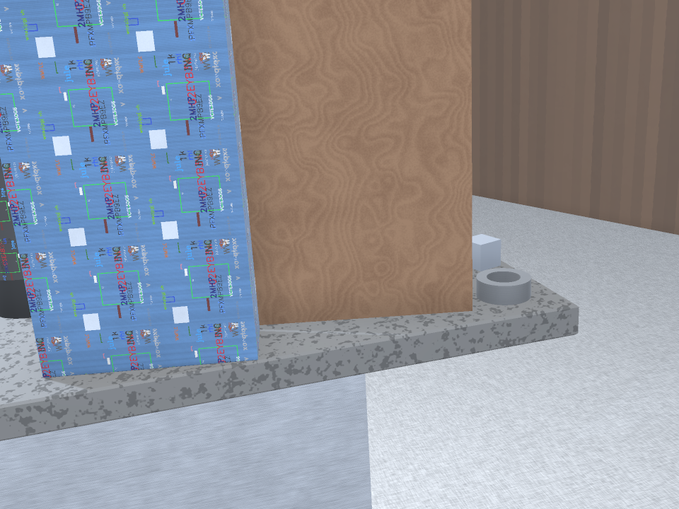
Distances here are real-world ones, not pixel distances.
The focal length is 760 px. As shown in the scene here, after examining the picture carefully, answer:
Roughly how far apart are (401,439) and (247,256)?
175.2cm

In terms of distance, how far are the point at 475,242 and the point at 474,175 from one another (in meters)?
4.344

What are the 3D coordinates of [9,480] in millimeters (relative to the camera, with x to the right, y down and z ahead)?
(-585, 401, 1338)

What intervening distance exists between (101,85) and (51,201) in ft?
0.315

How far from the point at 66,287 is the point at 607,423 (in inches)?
79.20

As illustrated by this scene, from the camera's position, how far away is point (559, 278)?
3468 mm

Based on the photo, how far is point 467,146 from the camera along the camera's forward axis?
2.124 feet

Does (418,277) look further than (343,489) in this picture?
No

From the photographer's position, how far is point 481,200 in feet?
16.231

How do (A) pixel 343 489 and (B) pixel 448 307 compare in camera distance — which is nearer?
(B) pixel 448 307

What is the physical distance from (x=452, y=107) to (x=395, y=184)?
3.19 inches

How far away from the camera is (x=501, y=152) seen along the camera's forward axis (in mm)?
4814

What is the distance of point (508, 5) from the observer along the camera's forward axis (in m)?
4.512

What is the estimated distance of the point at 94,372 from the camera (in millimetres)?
611

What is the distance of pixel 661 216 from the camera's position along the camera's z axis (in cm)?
404.5

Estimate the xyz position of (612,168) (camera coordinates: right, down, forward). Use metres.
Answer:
(1.522, -0.480, 4.214)

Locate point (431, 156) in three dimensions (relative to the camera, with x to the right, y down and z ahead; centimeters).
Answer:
(7.9, -8.4, 64.9)

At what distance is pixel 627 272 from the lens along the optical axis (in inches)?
137.36

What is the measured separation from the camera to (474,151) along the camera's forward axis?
4.999 m

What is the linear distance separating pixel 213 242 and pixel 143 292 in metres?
0.069

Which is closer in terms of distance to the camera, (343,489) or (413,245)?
(413,245)
